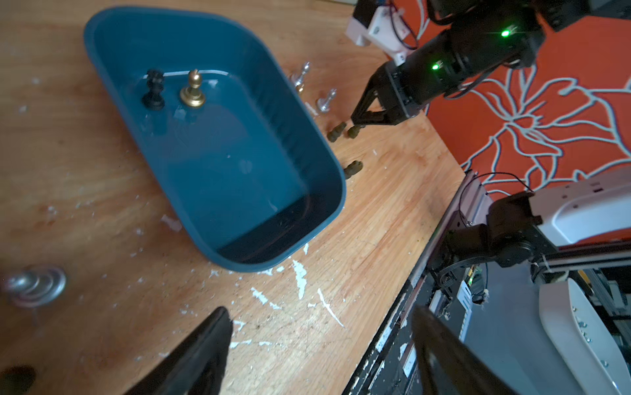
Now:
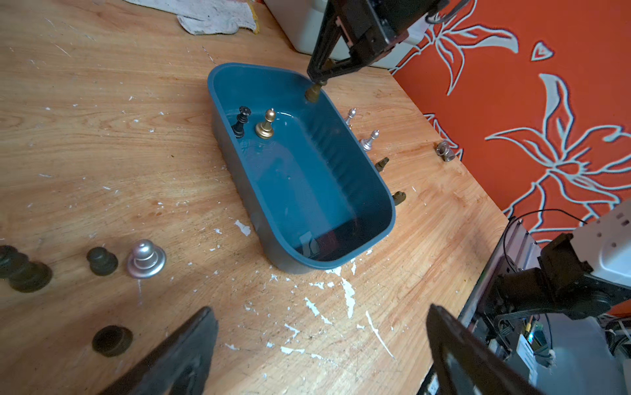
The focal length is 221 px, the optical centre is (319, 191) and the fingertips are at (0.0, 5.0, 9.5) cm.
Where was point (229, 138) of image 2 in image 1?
[124, 121]
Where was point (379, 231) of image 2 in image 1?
[329, 212]
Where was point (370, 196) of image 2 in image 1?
[322, 172]
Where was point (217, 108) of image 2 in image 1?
[103, 78]
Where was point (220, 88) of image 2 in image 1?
[108, 45]
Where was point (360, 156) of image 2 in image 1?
[308, 127]
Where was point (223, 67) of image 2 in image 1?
[108, 15]
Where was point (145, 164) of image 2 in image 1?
[19, 158]
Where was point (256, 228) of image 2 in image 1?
[184, 227]
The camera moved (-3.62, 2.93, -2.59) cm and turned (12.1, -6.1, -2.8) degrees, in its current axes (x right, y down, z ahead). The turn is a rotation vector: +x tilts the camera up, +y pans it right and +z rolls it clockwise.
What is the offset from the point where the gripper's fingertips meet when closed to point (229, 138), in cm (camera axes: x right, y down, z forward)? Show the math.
In image 1: (124, 121)
Lens distortion: small
Corrected for the turn = (124, 121) rotated by (-12.1, 6.1, 2.8) degrees = (172, 166)
Shift in x = 172 - 229 = -57 px
Pixels from centre = 172 - 319 = -147 px
Depth = (focal length * move right - pixels from centre * move ahead) / shift = (221 * (-3.62) - (-147) * (-2.59)) / (-57) = (-800.02 - 380.73) / (-57) = -1180.75 / (-57) = 20.7 cm
Right of the camera ~ -8.4 cm
Down from the camera ~ -4.6 cm
From the fingertips = (right, down, depth) - fingertips = (-8.4, -4.6, 20.7) - (0.0, 5.0, 9.5) = (-8.4, -9.6, 11.2) cm
Between the fingers? no
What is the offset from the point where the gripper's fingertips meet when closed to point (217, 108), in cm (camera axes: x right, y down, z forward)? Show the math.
In image 1: (103, 78)
Lens distortion: small
Corrected for the turn = (103, 78) rotated by (-12.1, 6.1, 2.8) degrees = (162, 131)
Shift in x = 162 - 217 = -55 px
Pixels from centre = 162 - 319 = -157 px
Depth = (focal length * move right - pixels from centre * move ahead) / shift = (221 * (-3.62) - (-157) * (-2.59)) / (-55) = (-800.02 - 406.63) / (-55) = -1206.65 / (-55) = 21.9 cm
Right of the camera ~ -10.2 cm
Down from the camera ~ -7.7 cm
From the fingertips = (right, down, depth) - fingertips = (-10.2, -7.7, 21.9) - (0.0, 5.0, 9.5) = (-10.2, -12.7, 12.4) cm
Between the fingers? no
